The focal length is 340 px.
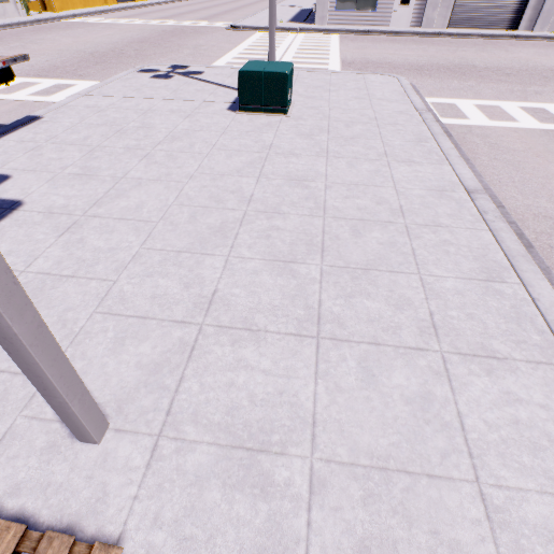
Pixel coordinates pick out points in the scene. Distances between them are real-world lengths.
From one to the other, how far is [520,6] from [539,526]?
3570 cm

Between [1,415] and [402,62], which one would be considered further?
[402,62]

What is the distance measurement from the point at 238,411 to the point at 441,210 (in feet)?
15.5

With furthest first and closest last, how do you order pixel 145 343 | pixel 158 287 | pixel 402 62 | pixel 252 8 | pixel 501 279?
pixel 252 8 → pixel 402 62 → pixel 501 279 → pixel 158 287 → pixel 145 343

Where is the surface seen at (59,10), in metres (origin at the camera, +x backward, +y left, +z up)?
(-33.22, 20.36, 24.83)

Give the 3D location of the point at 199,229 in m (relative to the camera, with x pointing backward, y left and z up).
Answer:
(-5.14, 1.16, 0.69)

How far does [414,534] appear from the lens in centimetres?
228

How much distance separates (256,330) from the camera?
144 inches

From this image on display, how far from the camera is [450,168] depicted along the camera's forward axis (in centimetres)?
709

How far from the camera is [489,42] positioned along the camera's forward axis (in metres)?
23.9

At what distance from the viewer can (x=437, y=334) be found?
12.1 feet

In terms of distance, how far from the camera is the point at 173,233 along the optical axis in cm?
503

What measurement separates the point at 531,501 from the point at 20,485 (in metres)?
3.74

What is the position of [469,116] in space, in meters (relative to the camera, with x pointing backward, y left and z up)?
(-10.80, -5.81, 4.81)

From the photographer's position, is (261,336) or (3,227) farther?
(3,227)

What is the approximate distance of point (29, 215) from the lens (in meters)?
5.36

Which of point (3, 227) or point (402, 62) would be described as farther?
point (402, 62)

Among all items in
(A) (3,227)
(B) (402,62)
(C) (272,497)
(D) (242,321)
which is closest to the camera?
(C) (272,497)

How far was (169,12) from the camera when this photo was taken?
38515mm

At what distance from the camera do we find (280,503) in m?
2.39

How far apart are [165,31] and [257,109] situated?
21897mm

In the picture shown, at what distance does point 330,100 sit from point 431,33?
69.2 feet

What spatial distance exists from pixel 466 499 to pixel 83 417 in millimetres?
2853
